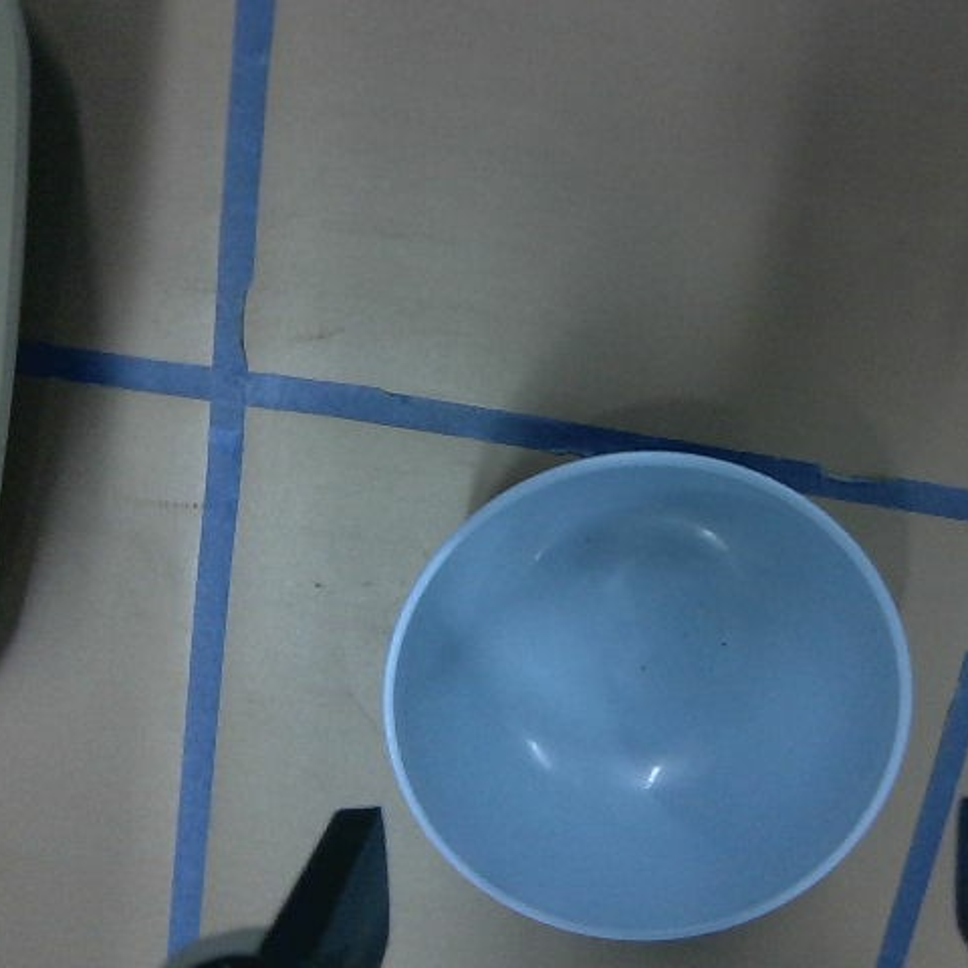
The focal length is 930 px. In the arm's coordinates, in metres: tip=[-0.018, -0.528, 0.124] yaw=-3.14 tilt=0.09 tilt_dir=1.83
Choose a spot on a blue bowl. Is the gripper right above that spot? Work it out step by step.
Blue bowl: pixel (648, 680)
Going straight down, the gripper lands at: (625, 593)
Offset right in the picture: about 0.007 m
Offset up in the picture: about -0.030 m
Picture right, in the arm's axes = (cos(yaw), sin(yaw)) = (cos(-3.14), sin(-3.14)) = (-1.000, -0.002)
Picture up, in the arm's axes = (-sin(yaw), cos(yaw)) = (0.002, -1.000)
Move = offset right * picture right + offset up * picture up = 0.007 * (-1.000, -0.002) + (-0.030) * (0.002, -1.000) = (-0.007, 0.030) m
New position = tip + move = (-0.018, -0.528) + (-0.007, 0.030) = (-0.025, -0.498) m
Length of the move = sqrt((-0.007)^2 + 0.030^2) = 0.031 m
Lined up (within 0.02 m)? 0.031 >= 0.02, so no
